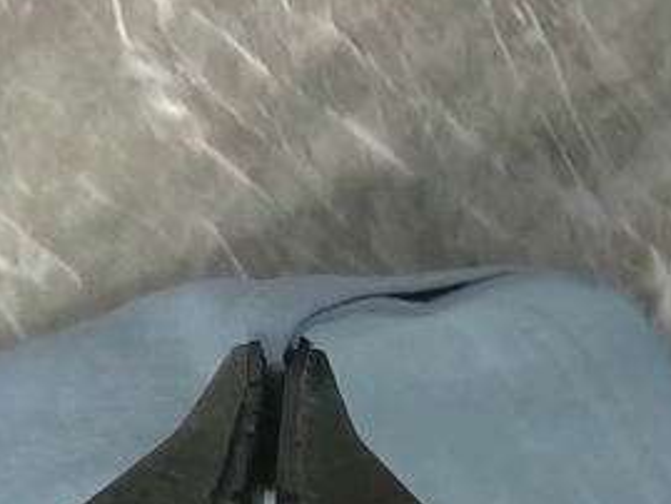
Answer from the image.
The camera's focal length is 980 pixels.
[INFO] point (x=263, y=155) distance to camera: 25.0 cm
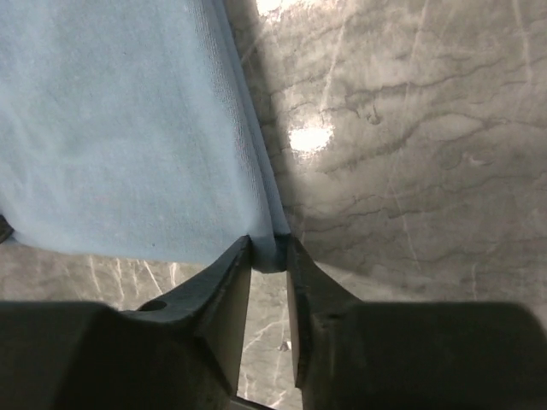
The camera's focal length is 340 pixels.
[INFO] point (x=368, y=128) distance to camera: 11.2 cm
